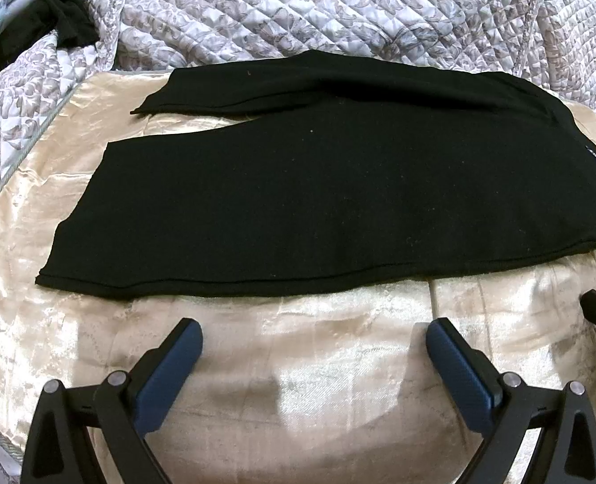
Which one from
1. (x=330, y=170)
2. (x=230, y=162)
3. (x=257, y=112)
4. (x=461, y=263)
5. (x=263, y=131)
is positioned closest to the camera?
(x=461, y=263)

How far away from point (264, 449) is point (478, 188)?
0.177 meters

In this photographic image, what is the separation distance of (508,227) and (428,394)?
103 mm

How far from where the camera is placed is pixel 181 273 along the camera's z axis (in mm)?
126

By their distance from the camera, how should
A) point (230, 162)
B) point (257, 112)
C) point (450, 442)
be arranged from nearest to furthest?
point (450, 442), point (230, 162), point (257, 112)

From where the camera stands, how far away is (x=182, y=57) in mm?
335

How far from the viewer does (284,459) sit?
2.97 inches

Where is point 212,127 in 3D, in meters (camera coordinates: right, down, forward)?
(-0.081, -0.107, 0.231)

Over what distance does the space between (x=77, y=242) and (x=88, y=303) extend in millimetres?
54

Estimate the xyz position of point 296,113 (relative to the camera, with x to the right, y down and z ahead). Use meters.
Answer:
(-0.002, -0.112, 0.220)

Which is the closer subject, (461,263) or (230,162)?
(461,263)

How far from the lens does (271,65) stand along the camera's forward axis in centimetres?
26.6

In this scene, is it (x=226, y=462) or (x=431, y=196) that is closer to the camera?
(x=226, y=462)

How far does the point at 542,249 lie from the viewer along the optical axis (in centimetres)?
11.0

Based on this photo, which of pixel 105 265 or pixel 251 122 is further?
pixel 251 122

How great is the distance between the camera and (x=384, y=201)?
0.137m

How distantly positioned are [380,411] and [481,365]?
41mm

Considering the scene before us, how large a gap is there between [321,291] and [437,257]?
0.056m

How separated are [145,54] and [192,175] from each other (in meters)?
0.348

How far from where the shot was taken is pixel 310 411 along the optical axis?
0.087 meters

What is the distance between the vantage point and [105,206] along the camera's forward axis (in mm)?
162

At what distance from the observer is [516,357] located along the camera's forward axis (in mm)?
85

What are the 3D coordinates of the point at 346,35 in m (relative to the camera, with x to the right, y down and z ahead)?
(0.069, -0.316, 0.325)
